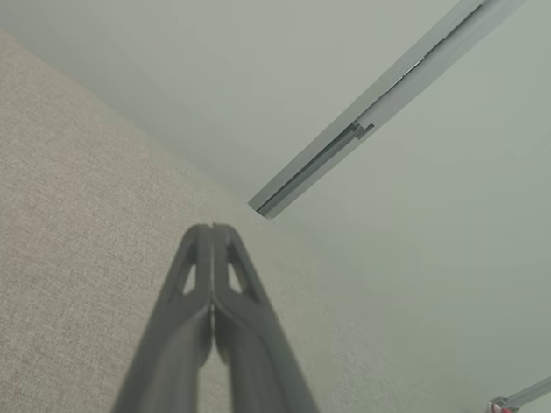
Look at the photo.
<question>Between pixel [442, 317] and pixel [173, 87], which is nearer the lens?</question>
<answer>Pixel [173, 87].</answer>
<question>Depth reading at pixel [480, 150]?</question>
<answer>82.3 cm.</answer>
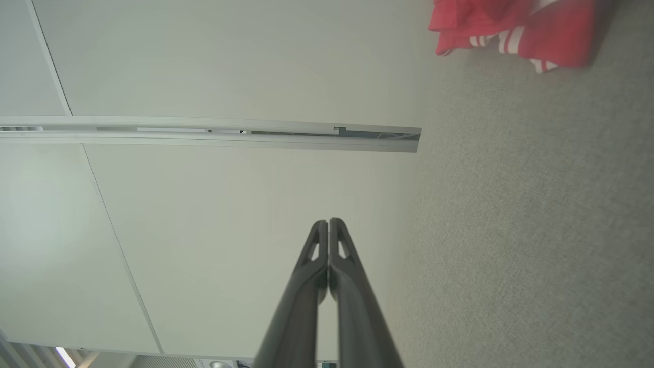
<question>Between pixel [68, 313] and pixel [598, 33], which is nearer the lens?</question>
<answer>Pixel [598, 33].</answer>
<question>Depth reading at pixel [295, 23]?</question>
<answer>58.9 cm.</answer>
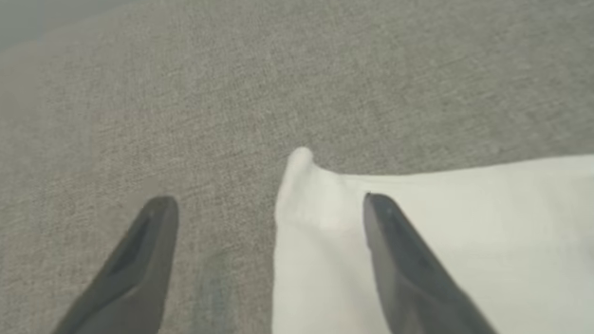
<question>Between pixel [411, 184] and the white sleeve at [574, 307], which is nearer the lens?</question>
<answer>The white sleeve at [574, 307].</answer>
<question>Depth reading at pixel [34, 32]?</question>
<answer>47.5 cm.</answer>
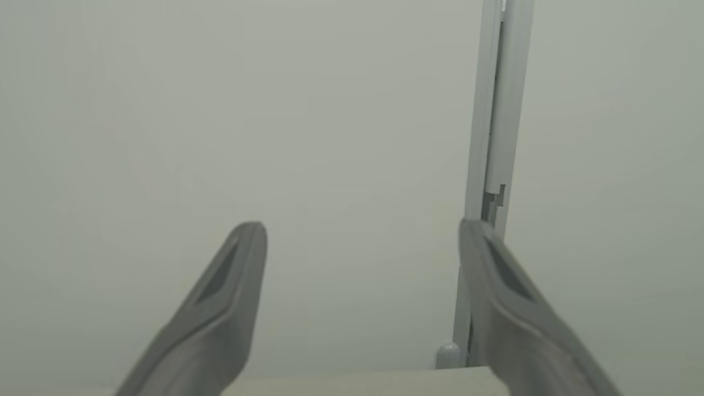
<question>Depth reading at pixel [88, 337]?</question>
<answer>67.2 cm.</answer>
